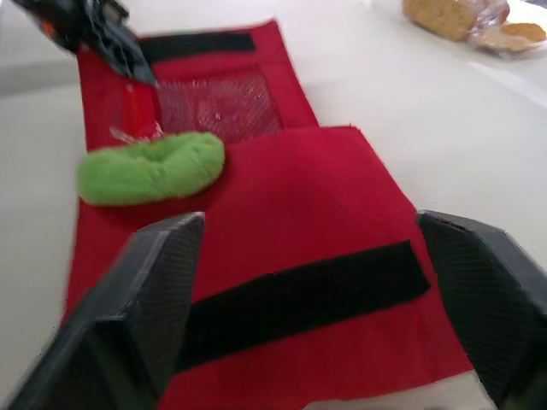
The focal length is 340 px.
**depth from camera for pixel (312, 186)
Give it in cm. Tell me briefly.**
Depth: 16.8 centimetres.

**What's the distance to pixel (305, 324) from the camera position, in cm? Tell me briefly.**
About 12.5 centimetres from the camera.

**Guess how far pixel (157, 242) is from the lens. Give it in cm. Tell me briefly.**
That's 7.1 centimetres.

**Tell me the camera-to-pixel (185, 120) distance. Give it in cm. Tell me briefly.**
Close to 26.4 centimetres.

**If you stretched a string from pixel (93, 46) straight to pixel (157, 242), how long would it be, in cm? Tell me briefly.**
Approximately 29.3 centimetres.

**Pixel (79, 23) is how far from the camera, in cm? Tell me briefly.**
28.0 centimetres, roughly.

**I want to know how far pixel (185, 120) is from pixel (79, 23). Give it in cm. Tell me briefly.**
Around 13.2 centimetres.

